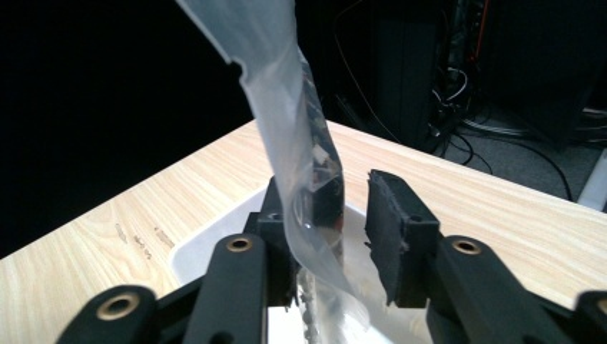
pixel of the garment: No garment in this image
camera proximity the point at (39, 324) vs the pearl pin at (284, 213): No pearl pin in view
